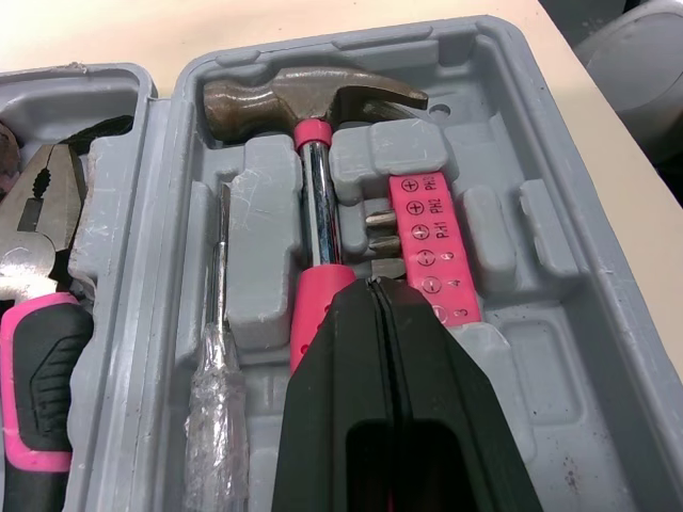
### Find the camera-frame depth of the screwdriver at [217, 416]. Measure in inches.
4.0 inches

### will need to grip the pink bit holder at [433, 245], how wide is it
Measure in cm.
1.6 centimeters

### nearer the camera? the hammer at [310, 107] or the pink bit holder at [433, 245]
the pink bit holder

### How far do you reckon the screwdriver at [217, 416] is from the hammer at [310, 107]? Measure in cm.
9.8 centimeters

